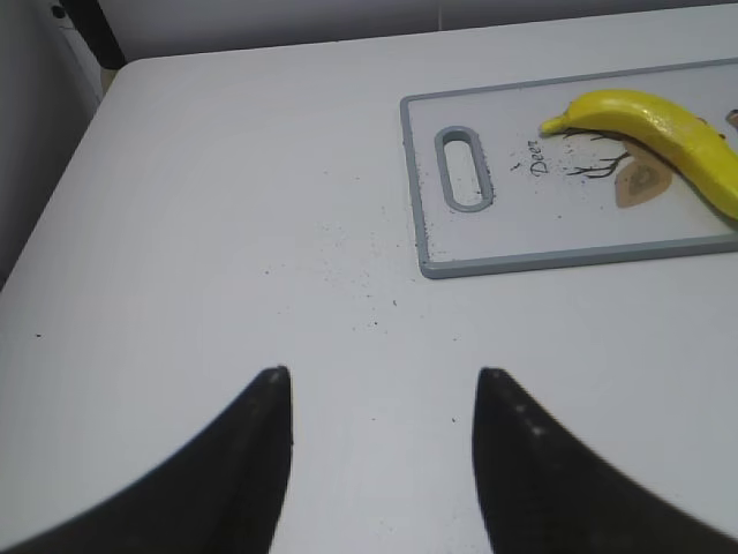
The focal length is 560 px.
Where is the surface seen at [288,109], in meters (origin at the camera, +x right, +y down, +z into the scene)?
(-0.087, -0.156, 0.585)

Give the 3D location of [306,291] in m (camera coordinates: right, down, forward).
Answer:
(-0.051, 0.024, 0.429)

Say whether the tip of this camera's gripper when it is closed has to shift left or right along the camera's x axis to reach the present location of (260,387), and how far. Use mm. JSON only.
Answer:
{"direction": "left", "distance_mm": 23}

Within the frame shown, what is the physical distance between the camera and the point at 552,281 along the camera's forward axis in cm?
41.3

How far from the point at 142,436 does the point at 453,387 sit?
0.662 feet

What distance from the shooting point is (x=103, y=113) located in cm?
61.4

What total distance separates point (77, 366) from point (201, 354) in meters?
0.09

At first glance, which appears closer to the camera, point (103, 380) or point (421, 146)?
point (103, 380)

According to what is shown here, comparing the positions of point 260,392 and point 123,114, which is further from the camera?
point 123,114

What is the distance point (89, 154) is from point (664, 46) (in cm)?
59.4

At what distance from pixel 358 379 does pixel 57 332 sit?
0.23 metres

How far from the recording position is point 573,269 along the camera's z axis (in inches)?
16.42

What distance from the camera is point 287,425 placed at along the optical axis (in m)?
0.11

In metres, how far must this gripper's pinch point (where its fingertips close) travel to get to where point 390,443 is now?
0.24

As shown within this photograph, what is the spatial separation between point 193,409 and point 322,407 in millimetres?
86

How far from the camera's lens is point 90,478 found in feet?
1.15

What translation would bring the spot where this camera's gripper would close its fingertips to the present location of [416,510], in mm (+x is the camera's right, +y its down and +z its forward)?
(22, 108, 199)

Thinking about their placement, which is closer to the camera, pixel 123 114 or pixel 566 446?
pixel 566 446

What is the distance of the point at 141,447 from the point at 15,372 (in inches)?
4.89

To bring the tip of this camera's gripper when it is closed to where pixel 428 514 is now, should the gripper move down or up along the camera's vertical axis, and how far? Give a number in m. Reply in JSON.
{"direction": "down", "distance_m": 0.109}

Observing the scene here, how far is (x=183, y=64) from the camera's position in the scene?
0.66 metres

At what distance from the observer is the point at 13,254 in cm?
52.8

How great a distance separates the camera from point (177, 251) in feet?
1.54

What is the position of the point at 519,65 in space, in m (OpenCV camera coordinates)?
(0.153, -0.203, 0.595)

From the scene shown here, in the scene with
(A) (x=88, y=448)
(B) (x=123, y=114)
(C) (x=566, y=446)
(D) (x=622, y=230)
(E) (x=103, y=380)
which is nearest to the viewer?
(C) (x=566, y=446)

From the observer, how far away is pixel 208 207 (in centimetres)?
50.1

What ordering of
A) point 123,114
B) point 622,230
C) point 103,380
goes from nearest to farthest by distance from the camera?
point 103,380, point 622,230, point 123,114
